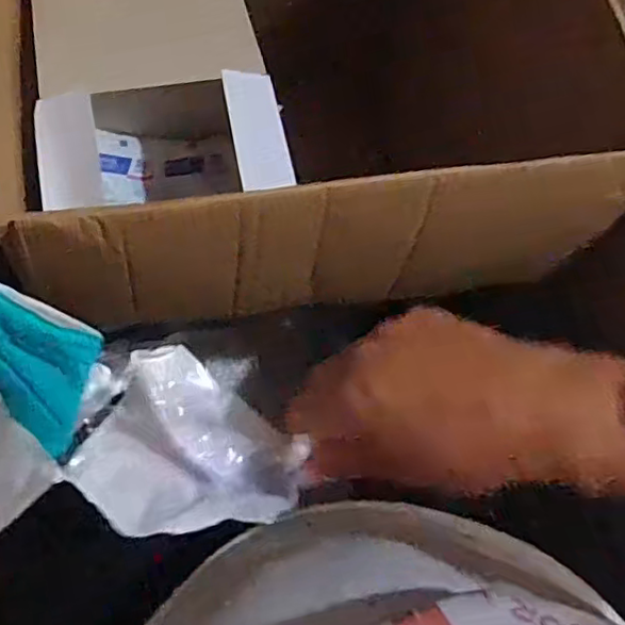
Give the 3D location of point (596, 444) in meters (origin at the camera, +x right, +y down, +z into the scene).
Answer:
(0.097, 0.042, 0.286)

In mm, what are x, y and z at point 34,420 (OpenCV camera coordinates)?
(-136, 51, 313)

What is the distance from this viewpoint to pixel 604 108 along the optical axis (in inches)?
25.20

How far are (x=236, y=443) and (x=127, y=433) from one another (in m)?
0.06

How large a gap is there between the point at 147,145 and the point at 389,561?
593 mm

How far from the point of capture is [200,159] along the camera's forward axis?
0.83 meters

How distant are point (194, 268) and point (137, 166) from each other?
263 millimetres

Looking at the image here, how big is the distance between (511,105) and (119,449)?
0.57 m

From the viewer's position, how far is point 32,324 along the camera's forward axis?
0.30 metres

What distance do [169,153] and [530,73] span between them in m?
0.42

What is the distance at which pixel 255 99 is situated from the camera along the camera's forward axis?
2.263 ft

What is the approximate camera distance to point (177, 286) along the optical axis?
616 millimetres

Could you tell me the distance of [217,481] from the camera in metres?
0.34

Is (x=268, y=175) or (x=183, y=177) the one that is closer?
(x=268, y=175)

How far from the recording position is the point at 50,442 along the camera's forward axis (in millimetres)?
315

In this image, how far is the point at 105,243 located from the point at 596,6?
1.586ft

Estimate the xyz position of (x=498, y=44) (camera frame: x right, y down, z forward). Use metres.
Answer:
(0.194, -0.291, 0.713)

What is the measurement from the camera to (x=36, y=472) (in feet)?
1.04

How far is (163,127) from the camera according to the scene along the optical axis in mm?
801
